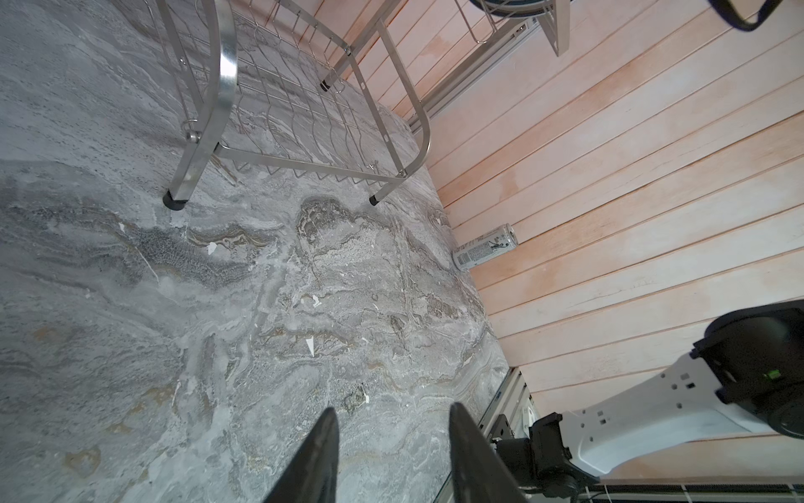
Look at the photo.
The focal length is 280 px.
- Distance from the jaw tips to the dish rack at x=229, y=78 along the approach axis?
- The dish rack at x=229, y=78 is 0.151 m ahead.
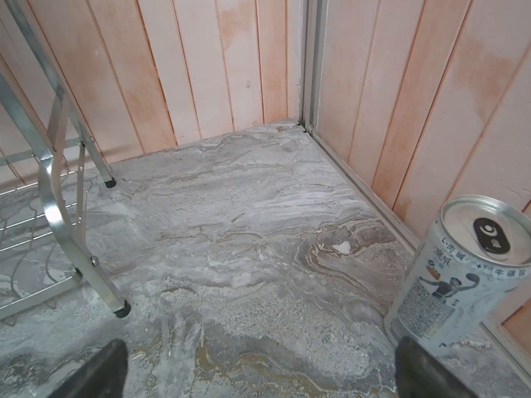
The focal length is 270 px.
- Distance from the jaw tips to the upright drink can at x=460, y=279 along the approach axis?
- The upright drink can at x=460, y=279 is 0.066 m ahead.
